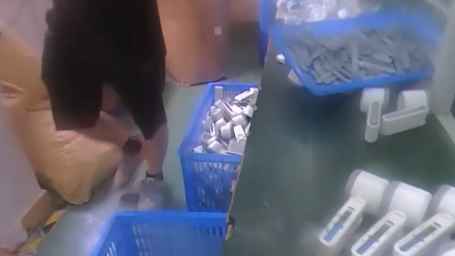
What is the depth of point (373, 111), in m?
0.701
